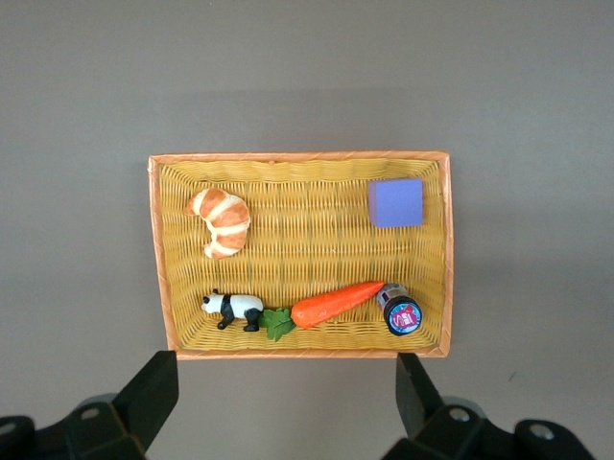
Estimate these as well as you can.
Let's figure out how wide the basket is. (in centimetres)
27.7
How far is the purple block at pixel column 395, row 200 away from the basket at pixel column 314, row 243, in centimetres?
13.9
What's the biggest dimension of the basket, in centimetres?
39.7
